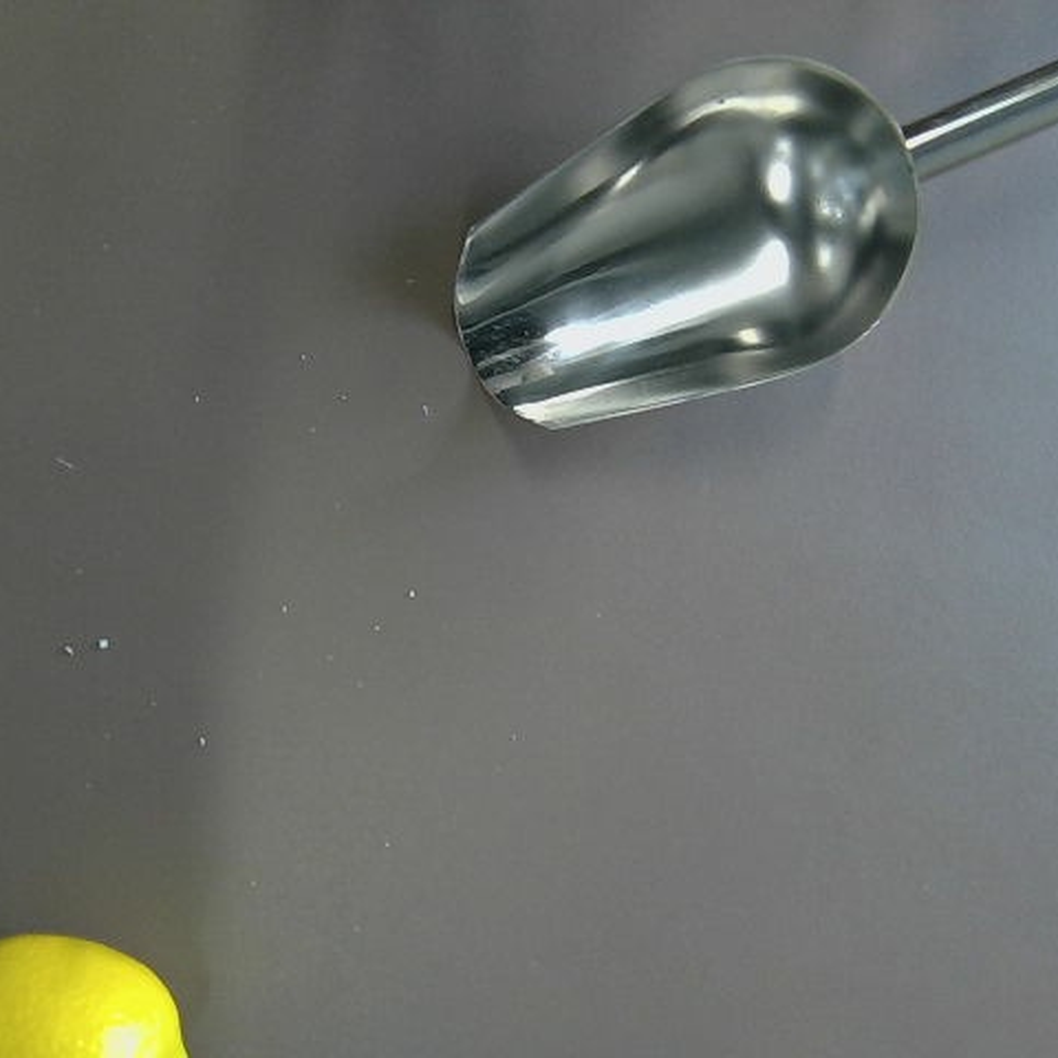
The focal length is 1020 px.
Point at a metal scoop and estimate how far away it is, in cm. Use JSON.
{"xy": [686, 243], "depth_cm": 33.4}
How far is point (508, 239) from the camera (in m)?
0.331
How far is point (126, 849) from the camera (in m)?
0.342
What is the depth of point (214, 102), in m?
0.334
